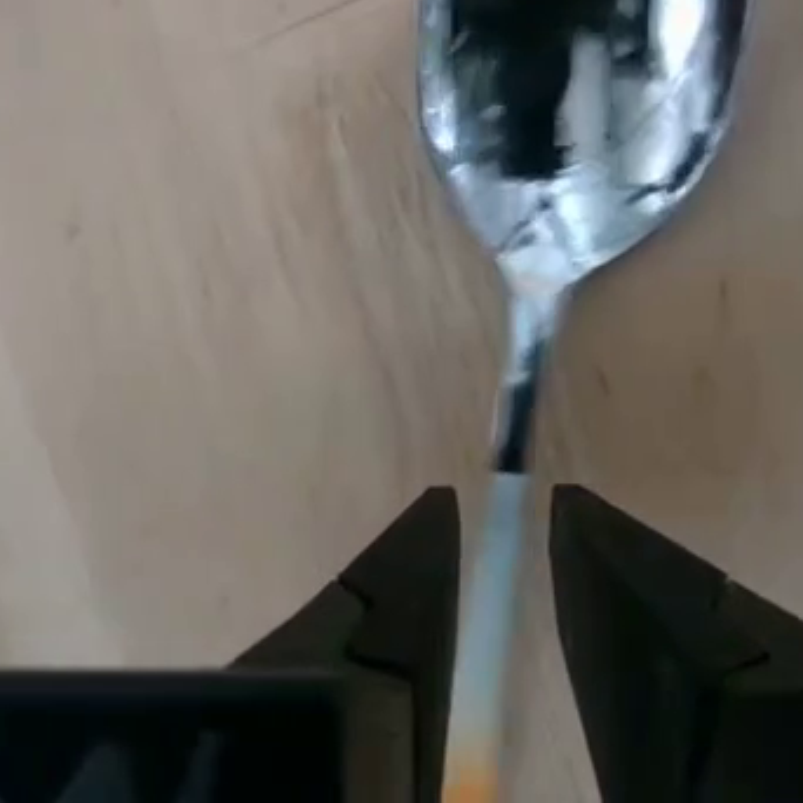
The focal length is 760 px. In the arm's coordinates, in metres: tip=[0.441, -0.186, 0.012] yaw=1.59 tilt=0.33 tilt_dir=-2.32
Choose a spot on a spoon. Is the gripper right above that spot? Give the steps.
Spoon: pixel (576, 48)
Going straight down, the gripper lands at: (512, 486)
Error right in the image: about 0.010 m
Error up in the image: about 0.061 m
Image right, in the arm's axes = (cos(yaw), sin(yaw)) = (cos(1.59), sin(1.59)) = (-0.019, 1.000)
Image up, in the arm's axes = (-sin(yaw), cos(yaw)) = (-1.000, -0.019)
Move = error right * image right + error up * image up = 0.010 * (-0.019, 1.000) + 0.061 * (-1.000, -0.019) = (-0.061, 0.009) m
Goal = tip + move = (0.441, -0.186) + (-0.061, 0.009) = (0.380, -0.177) m
Distance to move = sqrt((-0.061)^2 + 0.009^2) = 0.062 m
Lined up (within 0.02 m)? 0.062 >= 0.02, so no
